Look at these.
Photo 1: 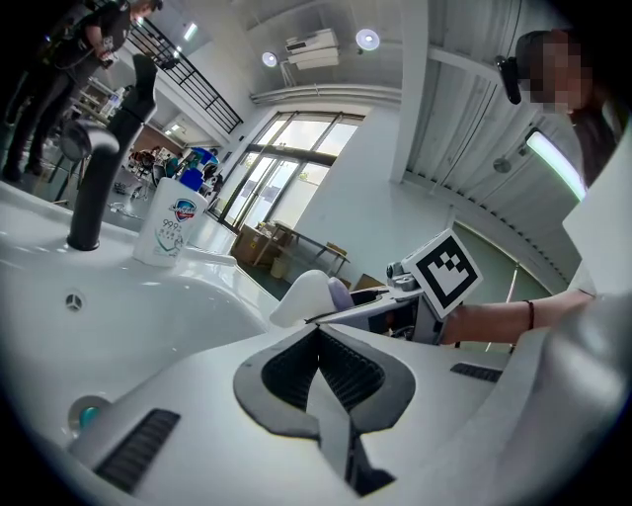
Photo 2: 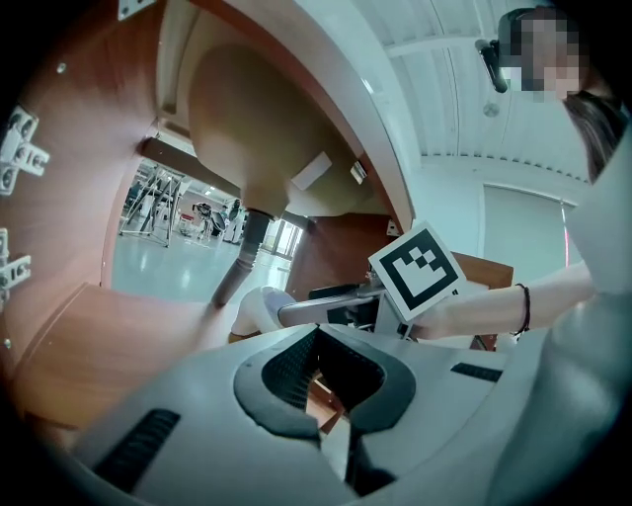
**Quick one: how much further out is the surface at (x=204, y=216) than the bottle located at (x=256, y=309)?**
2.07 meters

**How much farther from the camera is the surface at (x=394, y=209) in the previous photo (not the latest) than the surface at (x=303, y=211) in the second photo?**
1.88 meters

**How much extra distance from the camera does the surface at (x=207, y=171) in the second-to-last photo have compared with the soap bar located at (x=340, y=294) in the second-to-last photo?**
3.29 meters

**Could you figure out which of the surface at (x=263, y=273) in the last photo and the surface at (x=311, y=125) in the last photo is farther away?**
the surface at (x=263, y=273) in the last photo

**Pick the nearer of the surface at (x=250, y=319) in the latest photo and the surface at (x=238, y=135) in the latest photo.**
the surface at (x=238, y=135) in the latest photo

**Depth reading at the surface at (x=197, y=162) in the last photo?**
0.25 meters

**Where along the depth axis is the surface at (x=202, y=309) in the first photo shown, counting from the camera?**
0.17 meters

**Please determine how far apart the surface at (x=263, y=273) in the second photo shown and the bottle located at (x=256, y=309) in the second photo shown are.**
1.49 meters

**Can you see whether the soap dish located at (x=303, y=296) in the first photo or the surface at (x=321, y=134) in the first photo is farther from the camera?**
the surface at (x=321, y=134) in the first photo

